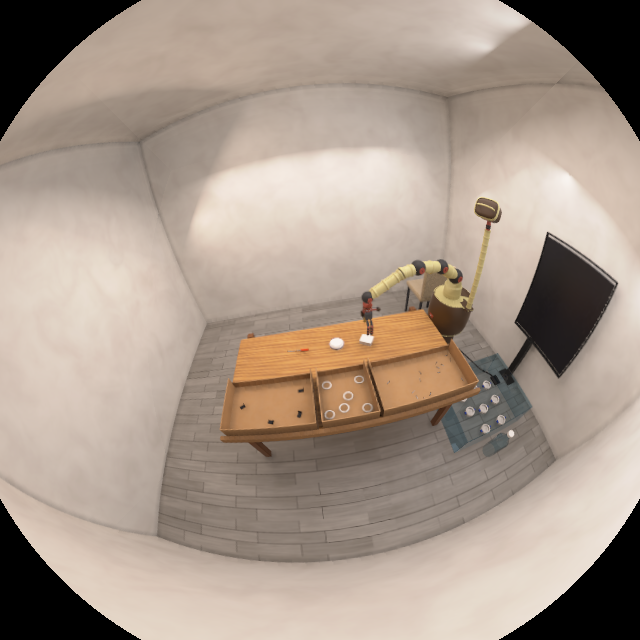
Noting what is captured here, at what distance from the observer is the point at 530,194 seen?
1.131 m

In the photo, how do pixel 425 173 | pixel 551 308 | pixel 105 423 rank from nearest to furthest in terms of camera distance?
pixel 105 423 → pixel 551 308 → pixel 425 173

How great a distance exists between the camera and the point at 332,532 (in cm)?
113.5

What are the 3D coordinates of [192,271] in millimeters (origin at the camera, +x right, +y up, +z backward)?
(-1844, 701, -2778)

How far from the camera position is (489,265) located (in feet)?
6.732

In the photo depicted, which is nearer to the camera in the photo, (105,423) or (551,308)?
(105,423)

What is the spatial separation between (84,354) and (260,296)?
2.475 m

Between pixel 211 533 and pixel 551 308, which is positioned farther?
pixel 551 308

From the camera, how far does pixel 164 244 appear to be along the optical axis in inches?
91.51

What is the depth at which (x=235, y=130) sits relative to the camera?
171.8 centimetres

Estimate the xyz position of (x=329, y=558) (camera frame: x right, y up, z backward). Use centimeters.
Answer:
(7.1, -178.8, -95.5)

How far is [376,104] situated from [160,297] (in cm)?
349.1

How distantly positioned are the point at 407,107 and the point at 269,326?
139.57 inches

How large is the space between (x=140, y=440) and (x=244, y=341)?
1.502m

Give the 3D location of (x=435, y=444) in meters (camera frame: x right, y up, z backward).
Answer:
(1.032, -1.113, -1.569)

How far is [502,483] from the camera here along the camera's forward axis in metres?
1.072

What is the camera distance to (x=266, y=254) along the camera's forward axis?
9.172 ft

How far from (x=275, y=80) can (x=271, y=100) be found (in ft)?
1.115

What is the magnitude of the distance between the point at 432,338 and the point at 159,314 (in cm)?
288.5

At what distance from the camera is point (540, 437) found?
1.211 meters

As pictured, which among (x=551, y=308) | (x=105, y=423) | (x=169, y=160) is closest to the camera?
(x=105, y=423)

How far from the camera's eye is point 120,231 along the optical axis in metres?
1.486
